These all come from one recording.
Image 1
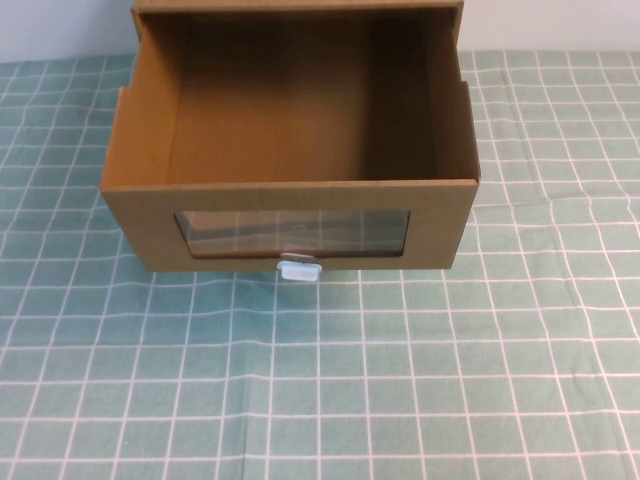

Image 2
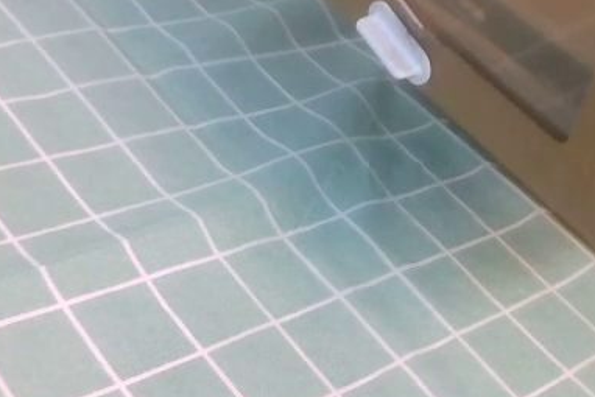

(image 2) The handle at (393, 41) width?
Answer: 15 mm
